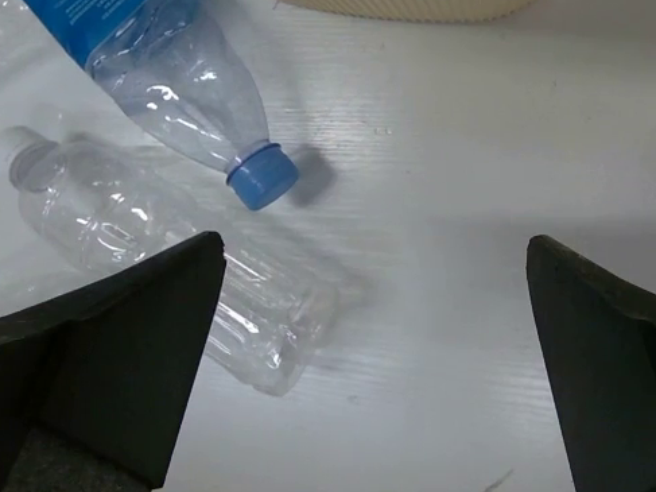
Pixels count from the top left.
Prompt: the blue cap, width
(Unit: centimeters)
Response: 3.0 cm

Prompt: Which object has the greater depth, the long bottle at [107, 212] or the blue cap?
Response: the long bottle

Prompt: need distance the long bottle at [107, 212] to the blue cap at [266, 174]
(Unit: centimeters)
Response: 12.1 cm

